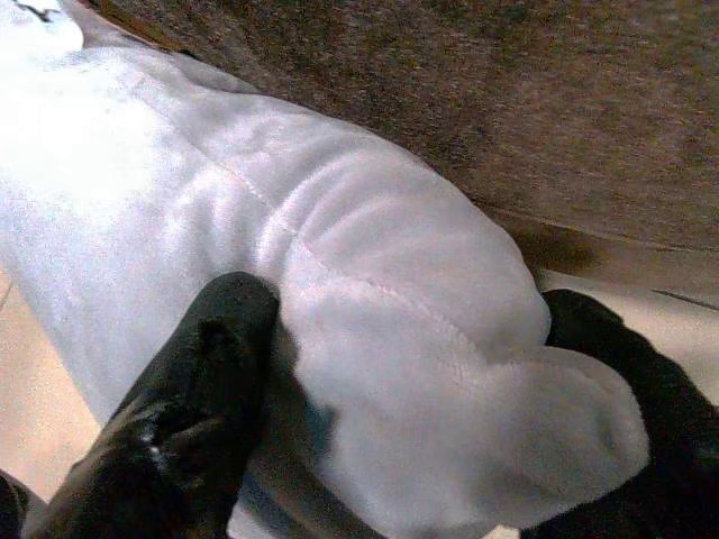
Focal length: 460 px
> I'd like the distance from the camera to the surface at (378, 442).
0.071 m
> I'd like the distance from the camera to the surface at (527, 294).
0.075 m
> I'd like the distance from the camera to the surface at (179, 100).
0.117 m
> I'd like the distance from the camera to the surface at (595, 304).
0.077 m
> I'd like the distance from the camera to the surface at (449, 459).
0.063 m
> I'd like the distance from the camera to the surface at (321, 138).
0.110 m
